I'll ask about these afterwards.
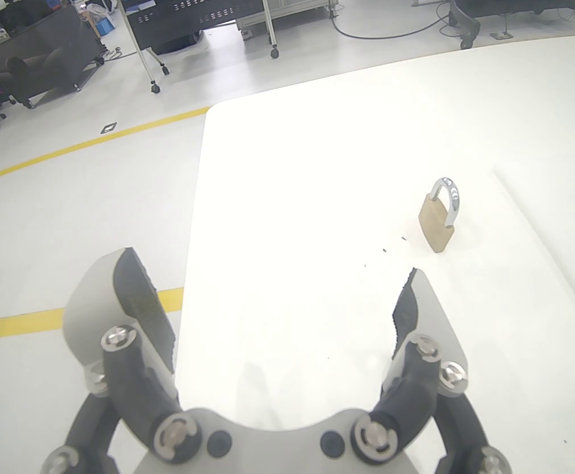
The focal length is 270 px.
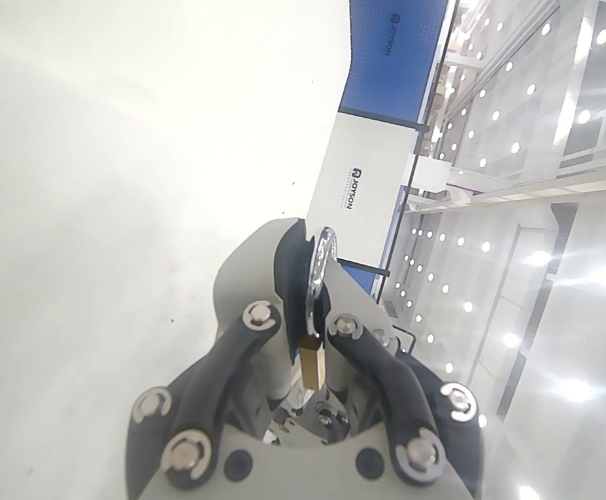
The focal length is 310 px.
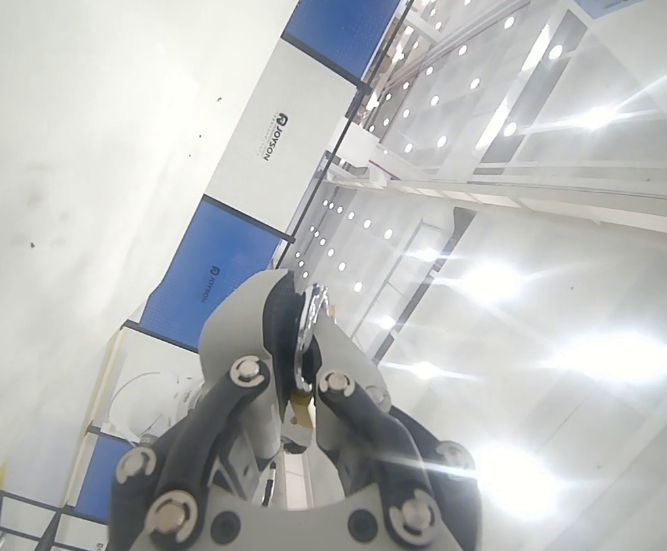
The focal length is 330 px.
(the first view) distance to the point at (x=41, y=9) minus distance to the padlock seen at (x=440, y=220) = 212.2 centimetres
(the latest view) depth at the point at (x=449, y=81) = 553.5 centimetres
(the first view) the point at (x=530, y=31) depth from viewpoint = 199.9 centimetres
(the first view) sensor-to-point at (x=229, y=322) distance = 24.8 centimetres
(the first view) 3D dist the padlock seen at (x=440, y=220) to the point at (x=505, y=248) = 6.9 centimetres
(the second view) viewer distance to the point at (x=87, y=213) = 11.5 centimetres
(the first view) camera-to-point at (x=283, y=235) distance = 29.7 centimetres
